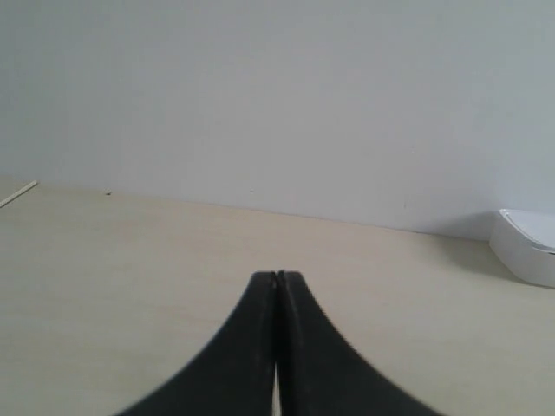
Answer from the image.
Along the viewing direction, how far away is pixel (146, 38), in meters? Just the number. 0.613
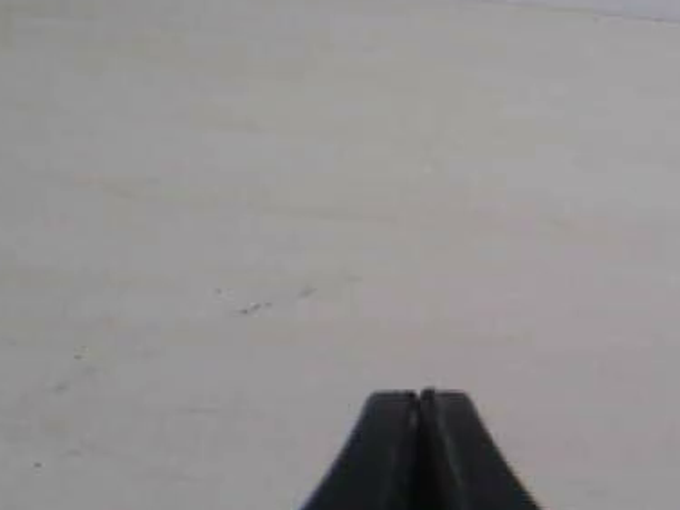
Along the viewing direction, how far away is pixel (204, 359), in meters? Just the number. 0.354
